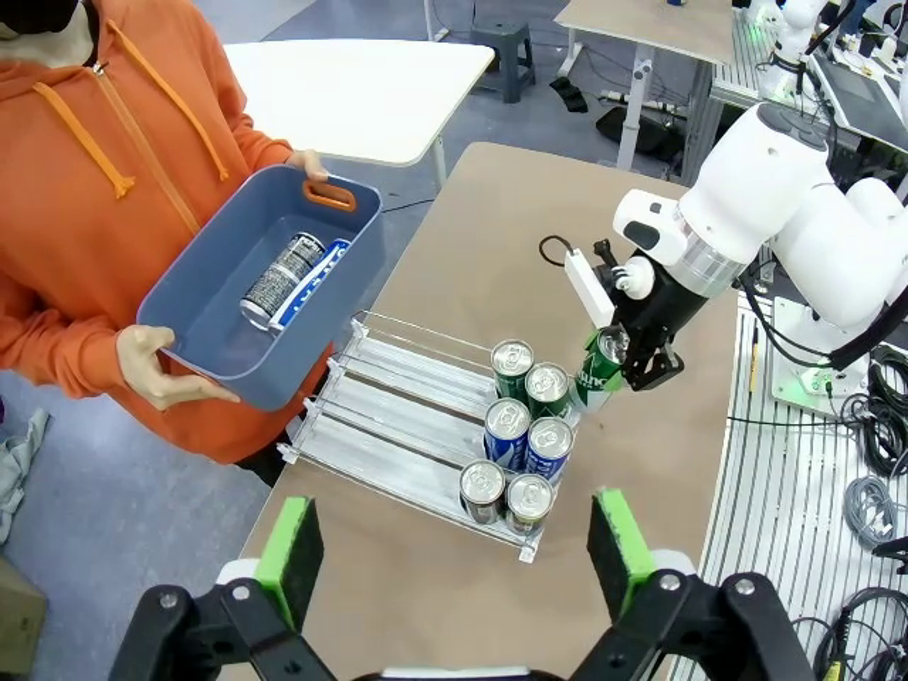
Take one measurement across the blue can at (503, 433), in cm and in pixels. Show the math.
True size ≈ 4.6 cm
Opposite edges: (486, 431), (527, 437)
Size in pixels = √((527 - 486)² + (437 - 431)²) = 41 px
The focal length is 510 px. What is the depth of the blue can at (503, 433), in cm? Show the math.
Distance = focal length × true size / size in pixels = 510 × 4.6 / 41 = 57.2 cm
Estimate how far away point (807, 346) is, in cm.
78.9
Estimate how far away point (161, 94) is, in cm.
47.2
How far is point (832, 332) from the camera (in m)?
0.74
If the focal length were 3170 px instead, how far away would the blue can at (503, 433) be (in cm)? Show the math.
Distance = focal length × true size / size in pixels = 3170 × 4.6 / 41 = 355.7 cm
